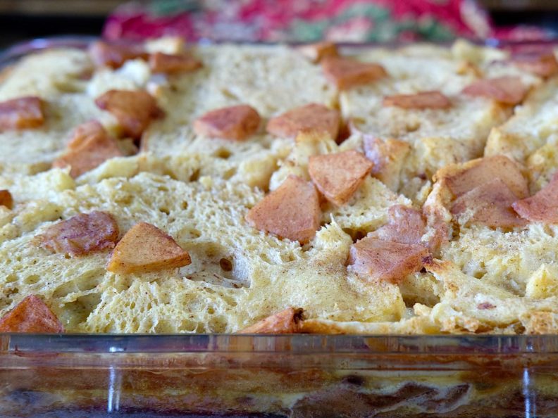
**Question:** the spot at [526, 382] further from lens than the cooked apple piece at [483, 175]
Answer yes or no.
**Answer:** No

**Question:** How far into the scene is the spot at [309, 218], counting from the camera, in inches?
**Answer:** 13.9 inches

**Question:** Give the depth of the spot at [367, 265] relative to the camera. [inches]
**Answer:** 13.2 inches

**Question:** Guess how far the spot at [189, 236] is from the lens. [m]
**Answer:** 0.355 metres

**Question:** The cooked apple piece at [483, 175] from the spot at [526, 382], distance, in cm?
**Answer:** 8.8 centimetres

